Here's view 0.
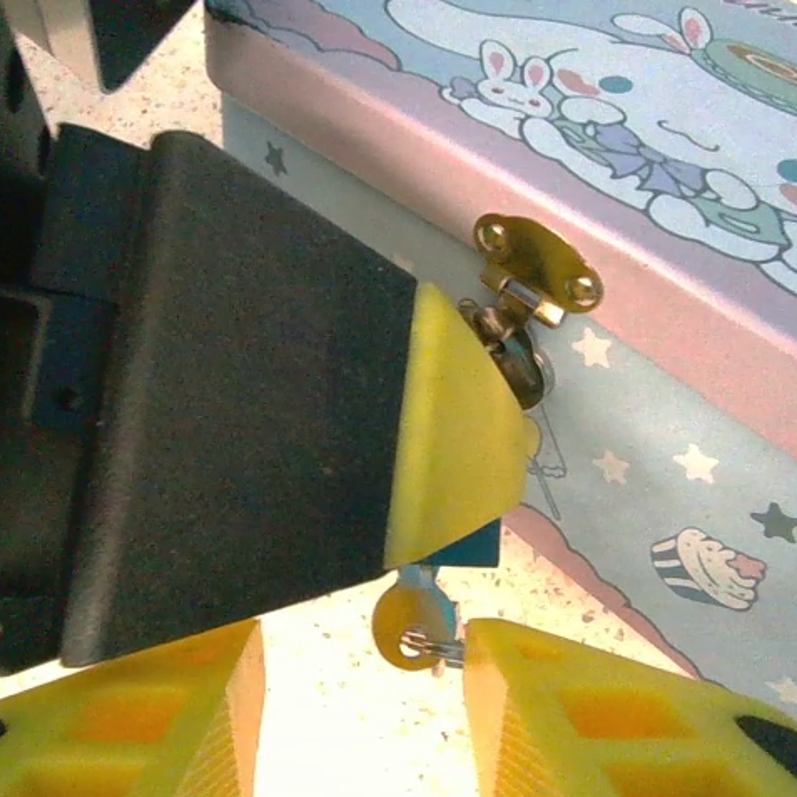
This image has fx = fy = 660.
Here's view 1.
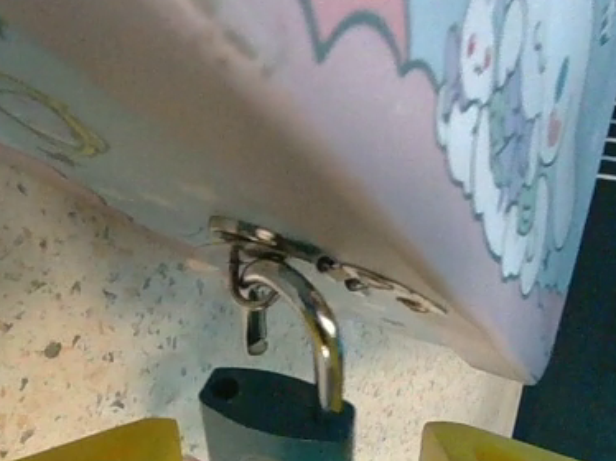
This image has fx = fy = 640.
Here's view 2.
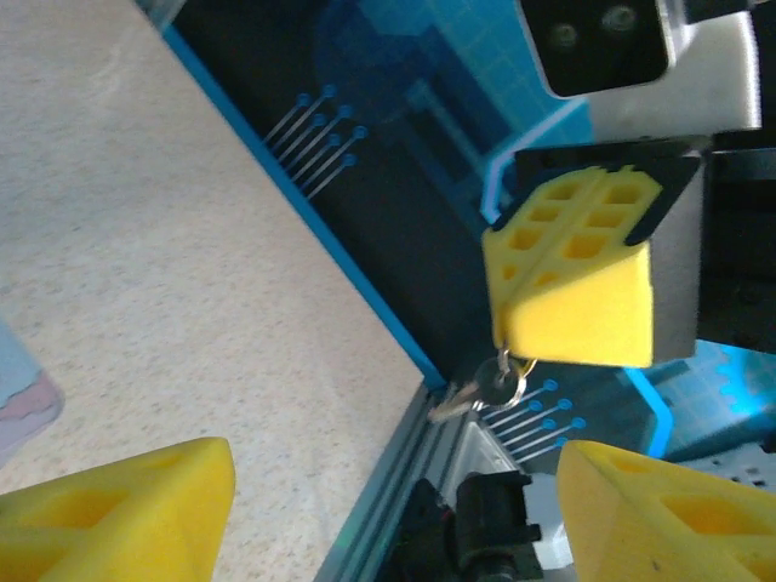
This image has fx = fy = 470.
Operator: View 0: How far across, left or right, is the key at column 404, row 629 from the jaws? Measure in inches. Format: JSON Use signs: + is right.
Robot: {"right_in": 0.3}
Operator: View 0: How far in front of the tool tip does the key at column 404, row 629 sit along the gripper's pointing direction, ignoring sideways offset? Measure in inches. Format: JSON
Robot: {"result_in": 0.5}
